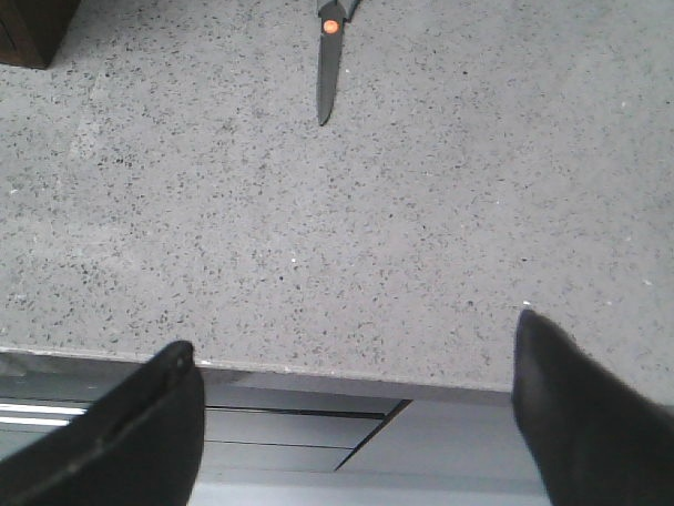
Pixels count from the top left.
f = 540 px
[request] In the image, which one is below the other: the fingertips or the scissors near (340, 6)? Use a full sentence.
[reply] The fingertips appear below the scissors near (340, 6) in the image.
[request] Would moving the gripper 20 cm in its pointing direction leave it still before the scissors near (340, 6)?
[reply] yes
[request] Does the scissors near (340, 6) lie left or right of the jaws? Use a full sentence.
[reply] For alignment with the scissors near (340, 6), the direction of travel is left.
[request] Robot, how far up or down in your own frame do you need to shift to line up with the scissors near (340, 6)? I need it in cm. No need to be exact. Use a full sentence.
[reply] In the gripper frame, the vertical correction needed to align with the scissors near (340, 6) is 8 cm up.
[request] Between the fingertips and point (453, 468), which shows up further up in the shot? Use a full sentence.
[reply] The fingertips are further up in the shot.
